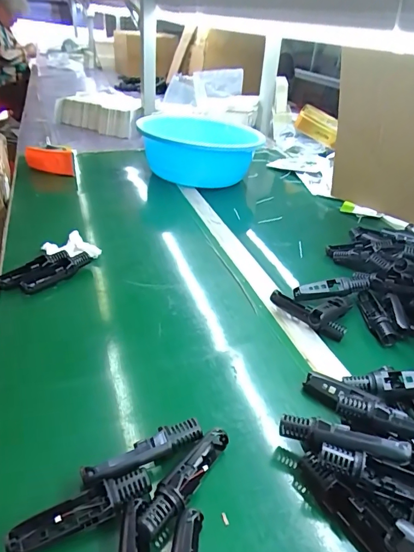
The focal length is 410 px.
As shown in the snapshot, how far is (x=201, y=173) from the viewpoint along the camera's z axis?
1.096m

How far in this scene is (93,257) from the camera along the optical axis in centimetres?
73.5

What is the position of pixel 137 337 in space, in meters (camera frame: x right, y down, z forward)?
(-0.097, 0.086, 0.571)

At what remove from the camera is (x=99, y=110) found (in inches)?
54.88

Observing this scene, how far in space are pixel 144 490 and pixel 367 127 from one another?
0.897 m

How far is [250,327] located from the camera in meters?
0.608

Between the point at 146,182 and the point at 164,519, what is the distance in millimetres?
909

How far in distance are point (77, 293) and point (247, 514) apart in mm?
426

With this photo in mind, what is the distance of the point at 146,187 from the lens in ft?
3.712

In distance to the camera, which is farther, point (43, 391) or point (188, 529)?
point (43, 391)

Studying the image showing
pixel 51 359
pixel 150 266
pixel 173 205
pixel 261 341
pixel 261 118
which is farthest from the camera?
pixel 261 118

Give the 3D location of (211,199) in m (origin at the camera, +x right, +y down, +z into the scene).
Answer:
(0.013, -0.213, 1.136)

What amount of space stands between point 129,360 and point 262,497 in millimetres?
240

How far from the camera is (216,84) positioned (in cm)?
156.1

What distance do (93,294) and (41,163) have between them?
2.126 feet

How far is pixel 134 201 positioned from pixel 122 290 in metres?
0.469

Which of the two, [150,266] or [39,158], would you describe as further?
[39,158]

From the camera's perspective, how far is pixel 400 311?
0.637 meters

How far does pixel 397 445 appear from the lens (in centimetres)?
37.5

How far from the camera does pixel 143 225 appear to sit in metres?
1.065

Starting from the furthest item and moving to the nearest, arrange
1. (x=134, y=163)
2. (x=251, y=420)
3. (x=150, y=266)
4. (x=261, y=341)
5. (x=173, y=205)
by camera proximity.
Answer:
(x=134, y=163), (x=173, y=205), (x=150, y=266), (x=261, y=341), (x=251, y=420)

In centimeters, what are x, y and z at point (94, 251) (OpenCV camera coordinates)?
(-20.7, -4.4, 74.5)

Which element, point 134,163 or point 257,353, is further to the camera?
point 134,163
